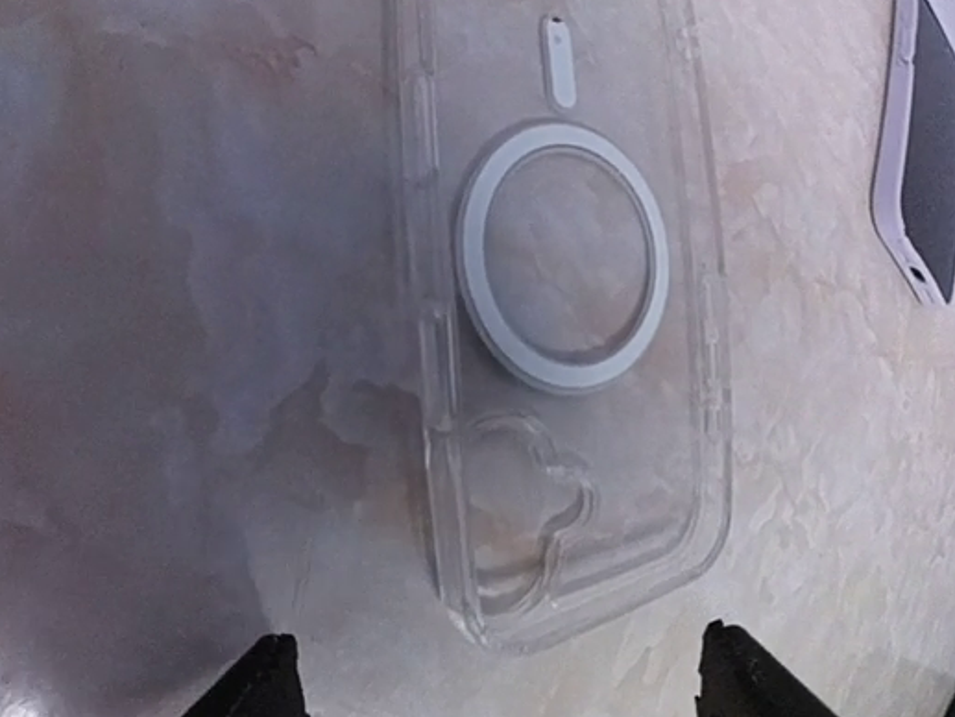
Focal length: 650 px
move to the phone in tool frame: Right by 0.169 metres, up by 0.049 metres, forward by 0.158 metres
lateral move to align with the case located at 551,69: Right by 0.012 metres
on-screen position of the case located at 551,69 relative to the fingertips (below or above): Above
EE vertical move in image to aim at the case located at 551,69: Up
